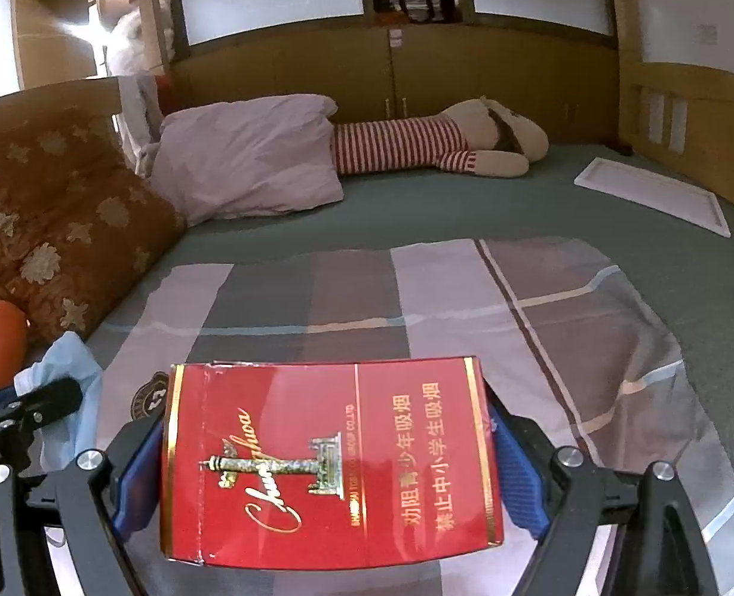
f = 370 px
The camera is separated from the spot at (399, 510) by 77 millimeters.
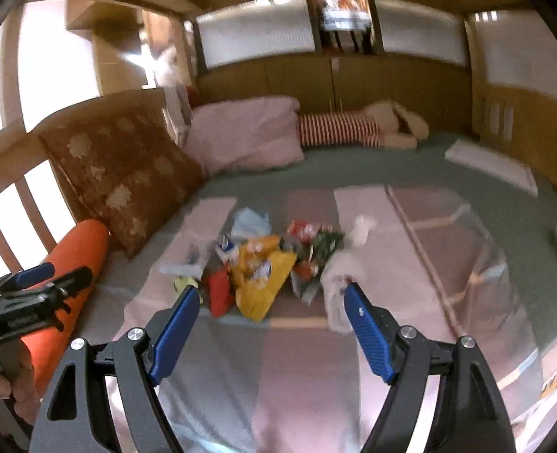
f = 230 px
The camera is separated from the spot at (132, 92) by 657 millimeters.
